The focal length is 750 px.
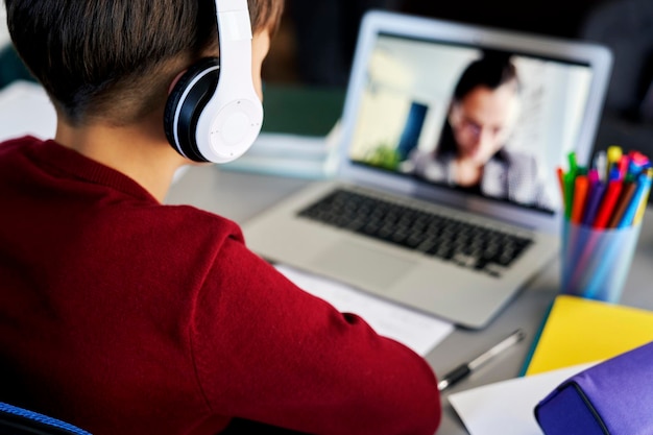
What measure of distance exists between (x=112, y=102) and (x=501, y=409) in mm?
482

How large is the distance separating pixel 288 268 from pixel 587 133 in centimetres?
46

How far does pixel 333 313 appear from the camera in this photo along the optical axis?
700 mm

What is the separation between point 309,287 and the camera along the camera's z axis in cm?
100

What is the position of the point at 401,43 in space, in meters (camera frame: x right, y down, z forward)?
(0.12, -0.28, 1.21)

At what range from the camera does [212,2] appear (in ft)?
2.13

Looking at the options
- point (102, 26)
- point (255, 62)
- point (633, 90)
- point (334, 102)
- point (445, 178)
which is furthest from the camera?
point (633, 90)

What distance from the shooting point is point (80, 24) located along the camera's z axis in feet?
2.05

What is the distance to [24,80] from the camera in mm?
1627

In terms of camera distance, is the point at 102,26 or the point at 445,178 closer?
the point at 102,26

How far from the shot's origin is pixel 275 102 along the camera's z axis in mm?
1478

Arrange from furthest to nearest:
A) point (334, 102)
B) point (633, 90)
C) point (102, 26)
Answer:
point (633, 90)
point (334, 102)
point (102, 26)

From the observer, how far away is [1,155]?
0.75 m

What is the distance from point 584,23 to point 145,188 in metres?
1.96

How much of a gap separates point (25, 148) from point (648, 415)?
62 centimetres

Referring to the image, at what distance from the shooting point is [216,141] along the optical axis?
69 cm

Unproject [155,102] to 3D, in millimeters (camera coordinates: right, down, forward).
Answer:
(-155, -105, 683)

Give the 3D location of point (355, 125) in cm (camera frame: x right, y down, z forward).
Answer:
(5, -15, 125)

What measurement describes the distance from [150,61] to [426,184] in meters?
0.63

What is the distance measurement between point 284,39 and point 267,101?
104 inches

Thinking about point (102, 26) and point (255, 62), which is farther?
point (255, 62)

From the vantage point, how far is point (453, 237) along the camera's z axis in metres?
1.08
